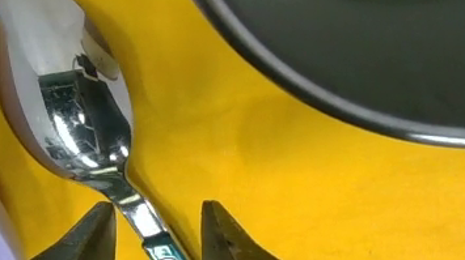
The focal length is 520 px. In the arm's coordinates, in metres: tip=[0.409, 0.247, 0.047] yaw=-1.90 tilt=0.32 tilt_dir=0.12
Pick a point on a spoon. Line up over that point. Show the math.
Spoon: pixel (60, 88)
Where the gripper would land: (168, 160)
Error right in the image ≈ -0.030 m
Error up in the image ≈ 0.030 m
Image right, in the arm's axes = (cos(yaw), sin(yaw)) = (cos(-1.90), sin(-1.90)) = (-0.323, -0.946)
Image up, in the arm's axes = (-sin(yaw), cos(yaw)) = (0.946, -0.323)
Move = error right · image right + error up · image up = -0.030 · (-0.323, -0.946) + 0.030 · (0.946, -0.323) = (0.038, 0.019) m
New position = tip + move = (0.409, 0.247) + (0.038, 0.019) = (0.447, 0.266) m
Distance to move = √(0.038² + 0.019²) = 0.042 m
Lined up to begin with (within 0.02 m)? 0.042 ≥ 0.02, so no
